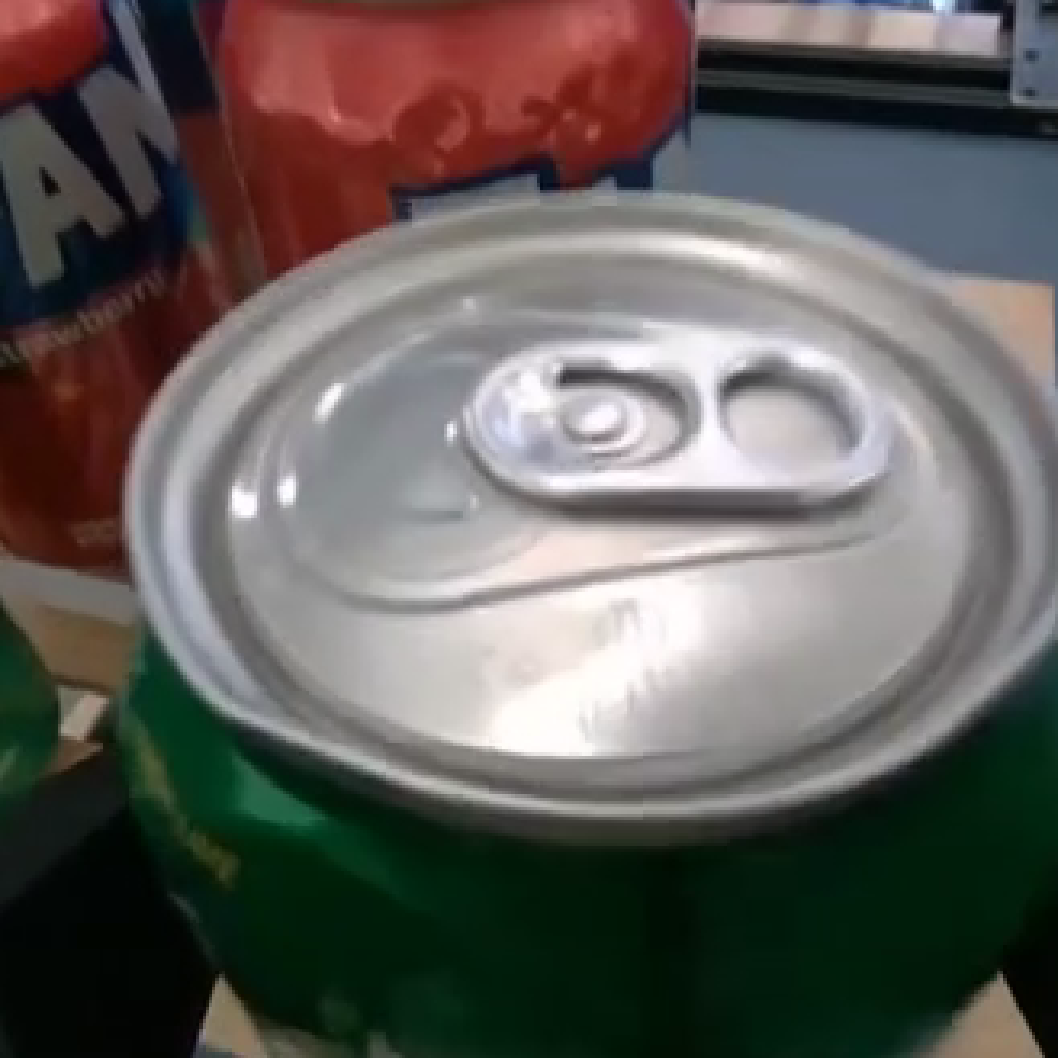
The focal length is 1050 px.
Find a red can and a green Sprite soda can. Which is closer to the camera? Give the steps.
Red can: at (435, 88), depth: about 12.9 cm
Green Sprite soda can: at (606, 738), depth: about 5.7 cm
Depths: 5.7 < 12.9
Closer to the camera: green Sprite soda can
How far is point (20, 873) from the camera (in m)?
0.067
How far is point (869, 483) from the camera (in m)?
0.066
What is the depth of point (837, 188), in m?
0.664
